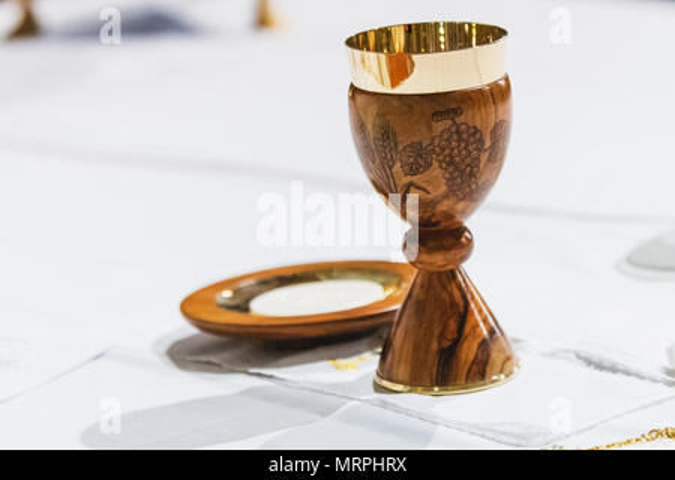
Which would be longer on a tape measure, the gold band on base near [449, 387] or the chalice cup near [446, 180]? chalice cup
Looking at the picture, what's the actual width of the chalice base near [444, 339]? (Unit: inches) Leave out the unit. 2.6
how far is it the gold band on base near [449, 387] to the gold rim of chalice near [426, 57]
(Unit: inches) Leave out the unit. 6.9
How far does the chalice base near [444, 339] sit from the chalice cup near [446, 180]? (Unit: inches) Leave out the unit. 3.4
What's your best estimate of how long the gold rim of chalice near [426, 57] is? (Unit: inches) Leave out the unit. 3.1
